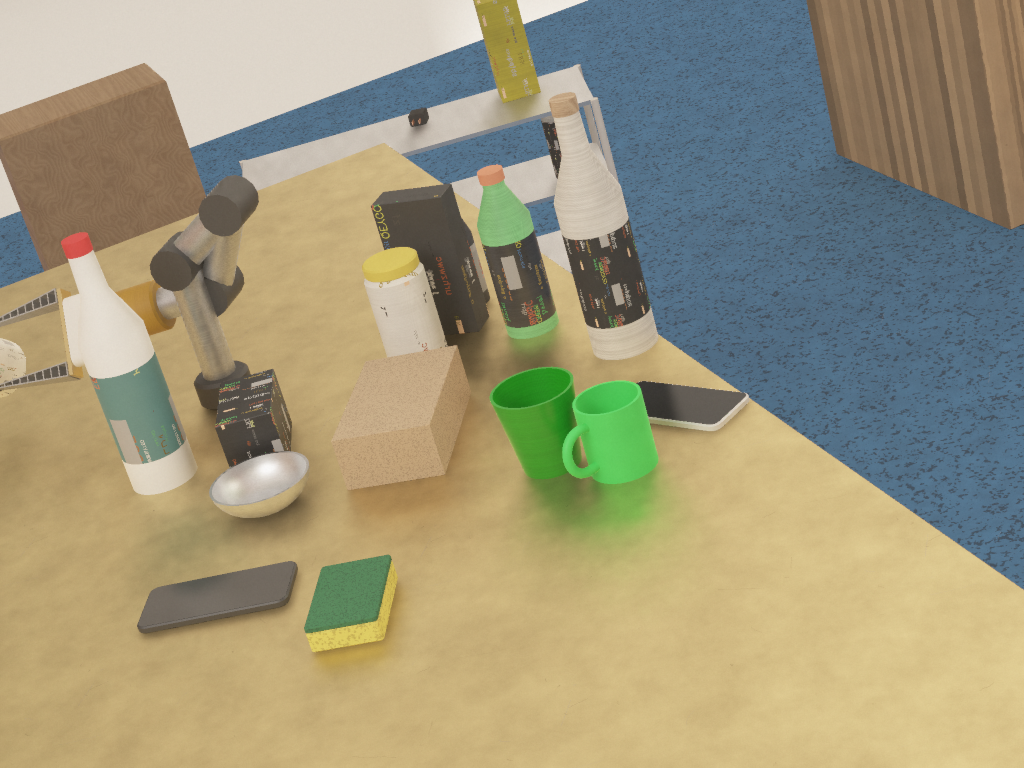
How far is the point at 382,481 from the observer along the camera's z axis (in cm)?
213.2

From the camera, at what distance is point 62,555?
7.154ft

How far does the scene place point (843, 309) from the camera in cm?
433.5

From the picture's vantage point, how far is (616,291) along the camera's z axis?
2.220m

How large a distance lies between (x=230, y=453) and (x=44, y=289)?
0.870m

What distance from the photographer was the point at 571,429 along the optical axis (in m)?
2.038

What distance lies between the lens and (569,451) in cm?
197.5

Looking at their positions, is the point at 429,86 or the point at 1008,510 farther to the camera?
the point at 429,86

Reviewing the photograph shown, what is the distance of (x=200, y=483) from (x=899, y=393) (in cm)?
202.3

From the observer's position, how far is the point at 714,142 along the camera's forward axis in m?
5.442

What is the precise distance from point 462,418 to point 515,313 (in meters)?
0.191

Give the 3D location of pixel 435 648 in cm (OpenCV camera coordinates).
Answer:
(-6.9, 23.9, 182.3)

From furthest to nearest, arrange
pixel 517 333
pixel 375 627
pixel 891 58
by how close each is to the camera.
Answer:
pixel 891 58 → pixel 517 333 → pixel 375 627

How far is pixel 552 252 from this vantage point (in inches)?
149.23

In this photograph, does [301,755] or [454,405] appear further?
[454,405]

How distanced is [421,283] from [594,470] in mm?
418

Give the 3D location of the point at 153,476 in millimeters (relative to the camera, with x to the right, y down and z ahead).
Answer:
(-400, 103, 2246)
